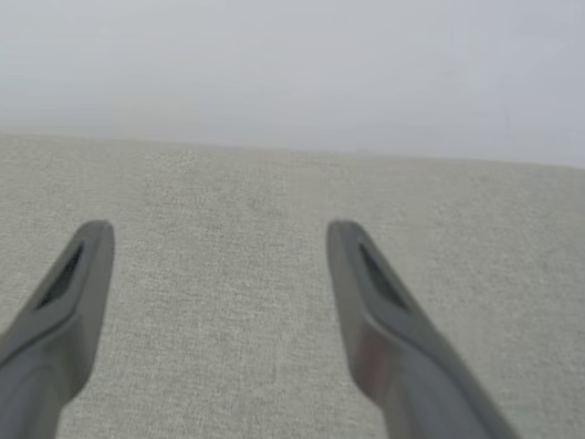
Q: How far is the spot at pixel (x=307, y=196) located from the spot at pixel (x=194, y=205), in meters? Tell me briefly.
A: Close to 0.084 metres.
Q: Is the spot at pixel (x=239, y=397) nearer to the camera than the spot at pixel (x=397, y=398), or the other way round? Answer in a sentence.
A: The spot at pixel (x=397, y=398) is closer.
Q: Need the farther of the spot at pixel (x=307, y=196) and the spot at pixel (x=201, y=100) from the camera. Answer in a sentence.
A: The spot at pixel (x=201, y=100) is the more distant one.
Q: I need to know which is nearer the camera, the spot at pixel (x=37, y=368) or the spot at pixel (x=501, y=74). Answer in a sentence.
A: The spot at pixel (x=37, y=368) sits closer.
Q: Depth to the spot at pixel (x=194, y=205), please. Use meters. Tell me briefly.
A: Approximately 0.385 metres.
